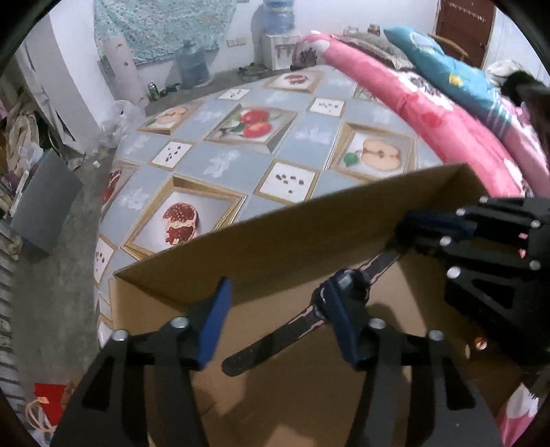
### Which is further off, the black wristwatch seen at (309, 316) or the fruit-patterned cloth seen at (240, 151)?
fruit-patterned cloth

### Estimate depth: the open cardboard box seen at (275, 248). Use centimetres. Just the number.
14.9

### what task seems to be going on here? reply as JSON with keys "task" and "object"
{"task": "putting an item into or taking it out of an open box", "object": "black wristwatch"}

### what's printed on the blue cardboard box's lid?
The box is brown, and no lid print is visible.

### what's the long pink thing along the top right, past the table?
It looks like pink patterned bedding or fabric.

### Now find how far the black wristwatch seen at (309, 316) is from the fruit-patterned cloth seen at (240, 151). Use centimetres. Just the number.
24.3

